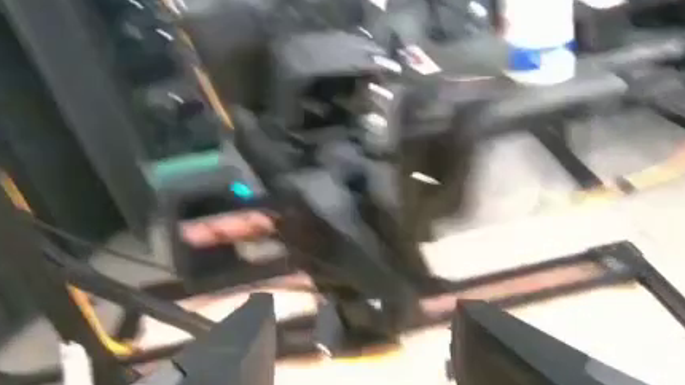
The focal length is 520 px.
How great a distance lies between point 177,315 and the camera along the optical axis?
0.655m

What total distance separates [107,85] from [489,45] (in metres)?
2.307

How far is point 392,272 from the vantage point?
0.234m

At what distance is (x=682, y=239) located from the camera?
1978mm

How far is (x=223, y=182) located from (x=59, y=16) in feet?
9.376

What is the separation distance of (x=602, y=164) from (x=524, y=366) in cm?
279.3

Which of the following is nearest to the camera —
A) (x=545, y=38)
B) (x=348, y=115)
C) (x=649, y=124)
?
(x=348, y=115)

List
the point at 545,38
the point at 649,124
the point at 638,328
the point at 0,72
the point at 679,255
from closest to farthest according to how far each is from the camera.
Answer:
1. the point at 638,328
2. the point at 545,38
3. the point at 679,255
4. the point at 0,72
5. the point at 649,124

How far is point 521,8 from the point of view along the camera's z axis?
2.997 ft

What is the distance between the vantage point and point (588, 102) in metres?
0.905

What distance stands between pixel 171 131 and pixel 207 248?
10.669 ft

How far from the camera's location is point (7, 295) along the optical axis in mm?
2364

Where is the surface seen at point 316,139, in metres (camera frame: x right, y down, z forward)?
(-0.015, -0.029, 0.290)

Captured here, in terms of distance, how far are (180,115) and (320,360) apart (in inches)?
113.86

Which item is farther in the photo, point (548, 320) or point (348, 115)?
point (548, 320)

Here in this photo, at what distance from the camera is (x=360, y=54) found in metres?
0.277

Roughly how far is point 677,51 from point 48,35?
134.22 inches

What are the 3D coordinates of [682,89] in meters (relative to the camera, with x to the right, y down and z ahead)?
(1.939, -0.583, 3.060)

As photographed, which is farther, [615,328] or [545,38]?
[545,38]

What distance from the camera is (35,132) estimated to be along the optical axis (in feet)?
8.524

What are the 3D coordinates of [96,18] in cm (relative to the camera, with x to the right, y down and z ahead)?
(-140.6, -99.2, 294.3)

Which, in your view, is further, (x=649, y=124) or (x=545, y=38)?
(x=649, y=124)

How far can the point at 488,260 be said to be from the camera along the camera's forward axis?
782 mm
